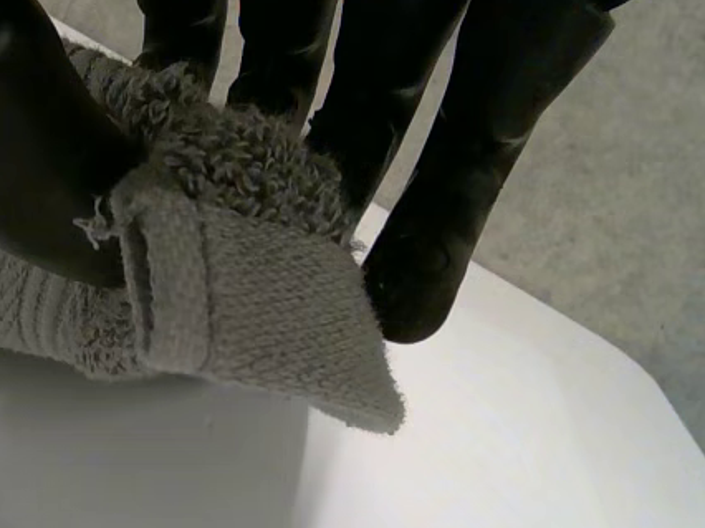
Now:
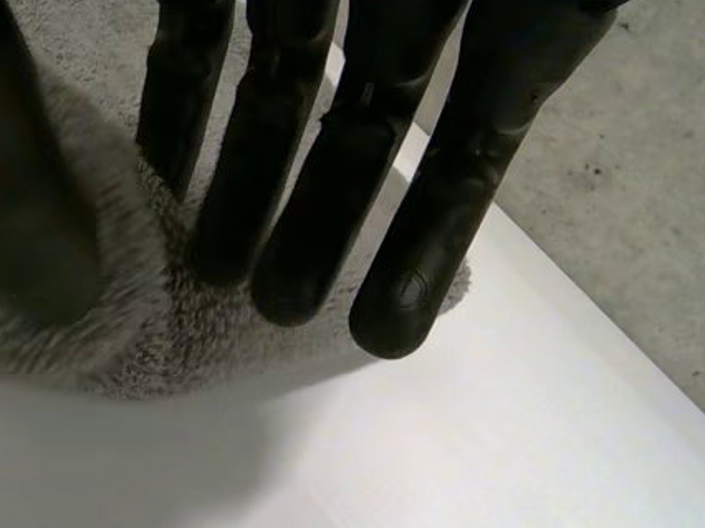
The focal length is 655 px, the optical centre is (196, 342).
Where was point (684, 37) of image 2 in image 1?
out of view
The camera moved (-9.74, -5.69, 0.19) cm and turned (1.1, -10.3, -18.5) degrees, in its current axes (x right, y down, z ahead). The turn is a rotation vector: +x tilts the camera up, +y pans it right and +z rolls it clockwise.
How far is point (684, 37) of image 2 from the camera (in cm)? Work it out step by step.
Same point in image 1: out of view, so can't triangulate
Depth by eye ≈ 51.9 cm
